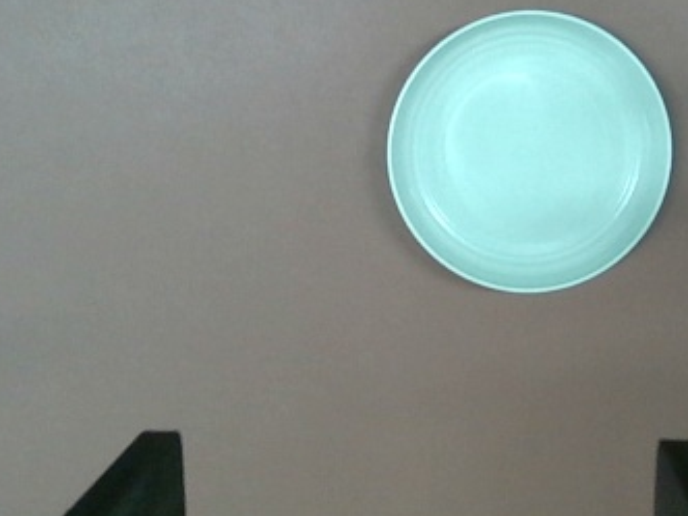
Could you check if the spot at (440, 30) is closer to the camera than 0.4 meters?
no

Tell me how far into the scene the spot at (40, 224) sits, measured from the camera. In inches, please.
23.5 inches from the camera.

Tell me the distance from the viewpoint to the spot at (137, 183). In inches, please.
Looks like 22.7 inches.

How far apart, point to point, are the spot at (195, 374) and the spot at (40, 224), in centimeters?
That's roughly 15.0 centimeters.

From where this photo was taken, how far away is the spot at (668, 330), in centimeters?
I'd say 52.9 centimeters.

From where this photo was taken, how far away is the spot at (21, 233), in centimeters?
Maybe 60.1 centimeters.

